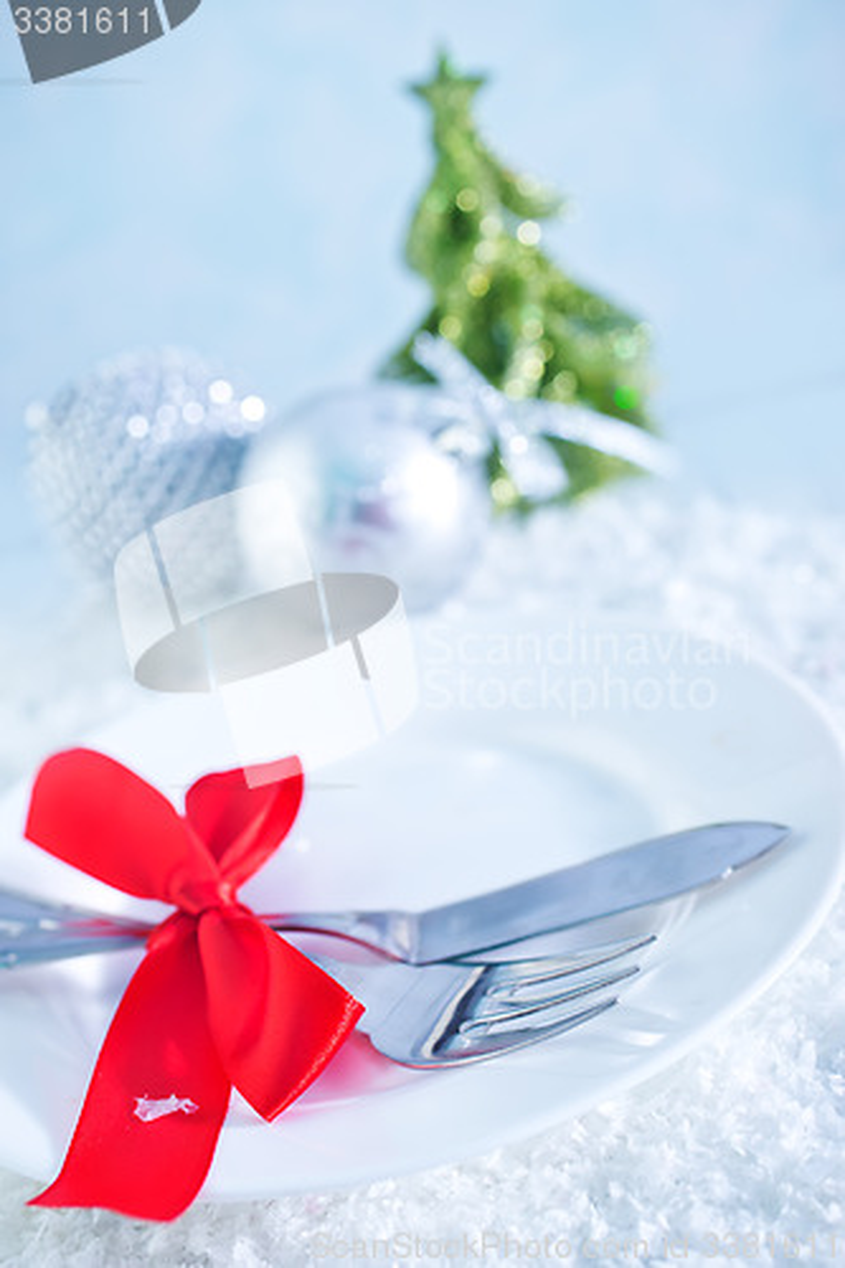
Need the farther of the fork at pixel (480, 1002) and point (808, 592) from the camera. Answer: Point (808, 592) is deeper.
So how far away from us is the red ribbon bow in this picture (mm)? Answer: Estimated at 512 mm.
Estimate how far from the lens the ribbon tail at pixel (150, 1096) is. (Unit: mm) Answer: Somewhere near 474 mm.
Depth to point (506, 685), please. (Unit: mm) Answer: About 645 mm from the camera.
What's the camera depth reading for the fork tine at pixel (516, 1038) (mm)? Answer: 468 mm.
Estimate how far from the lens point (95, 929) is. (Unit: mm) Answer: Estimated at 542 mm.
